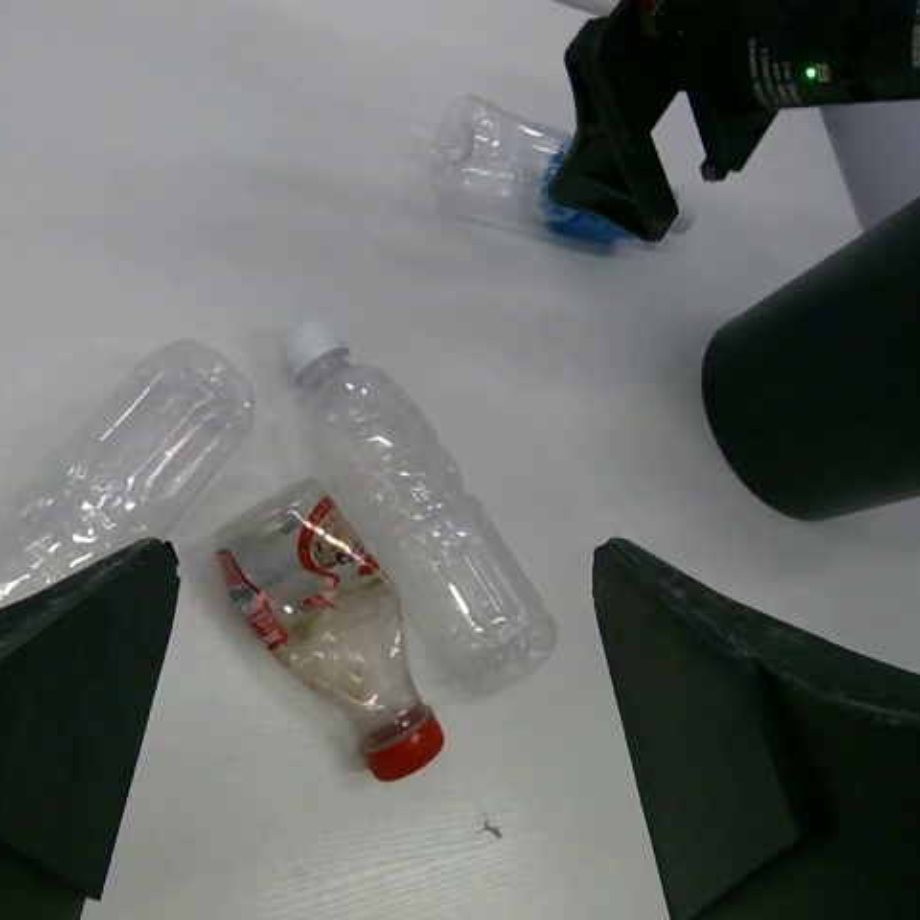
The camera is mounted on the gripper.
If the wrist camera rolled 180 degrees about its lens axis, on which side of the white-capped bottle at (480, 614) would the white cap at (315, 340) appear, right or left?
Right
An instruction says 'move ___ from the white-capped bottle at (480, 614) to reach the white cap at (315, 340)' in the camera's view. Which word would make it wrong, right or left?
Right
